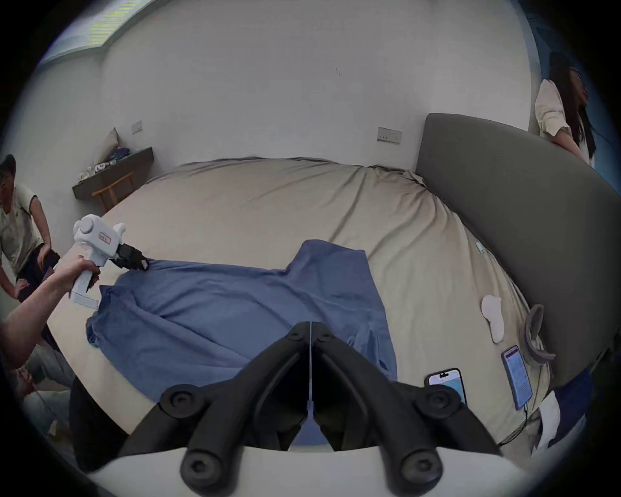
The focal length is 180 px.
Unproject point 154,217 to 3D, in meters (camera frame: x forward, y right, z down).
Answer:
(0.569, -0.636, -0.127)

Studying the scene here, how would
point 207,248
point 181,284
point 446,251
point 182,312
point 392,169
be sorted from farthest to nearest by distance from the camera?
point 392,169
point 446,251
point 207,248
point 181,284
point 182,312

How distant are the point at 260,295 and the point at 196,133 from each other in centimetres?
147.1

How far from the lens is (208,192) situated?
29.03 inches

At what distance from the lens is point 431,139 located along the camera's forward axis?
876 mm

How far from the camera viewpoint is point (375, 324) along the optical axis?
30.2 cm

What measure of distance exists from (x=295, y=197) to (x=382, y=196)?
39.3cm

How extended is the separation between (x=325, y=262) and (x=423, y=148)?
119.4 centimetres

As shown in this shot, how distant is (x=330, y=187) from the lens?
0.801m

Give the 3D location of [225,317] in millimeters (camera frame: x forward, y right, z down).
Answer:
(300, -155, 126)

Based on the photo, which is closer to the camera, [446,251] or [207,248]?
[207,248]

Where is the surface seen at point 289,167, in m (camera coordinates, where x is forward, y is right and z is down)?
(1.028, -0.125, -0.485)

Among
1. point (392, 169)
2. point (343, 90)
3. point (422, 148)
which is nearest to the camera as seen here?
point (343, 90)

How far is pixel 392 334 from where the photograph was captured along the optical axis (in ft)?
0.966

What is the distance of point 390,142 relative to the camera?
1.078m

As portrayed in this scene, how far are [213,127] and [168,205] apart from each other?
831mm

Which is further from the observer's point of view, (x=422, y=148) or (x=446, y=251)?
(x=422, y=148)

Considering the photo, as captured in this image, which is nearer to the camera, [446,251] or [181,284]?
[181,284]

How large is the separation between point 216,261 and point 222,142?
1.193 m

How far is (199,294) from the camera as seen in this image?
13.18 inches

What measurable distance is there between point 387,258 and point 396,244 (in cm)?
7.5

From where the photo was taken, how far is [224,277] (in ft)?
1.232

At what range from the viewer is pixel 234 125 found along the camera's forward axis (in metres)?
1.060
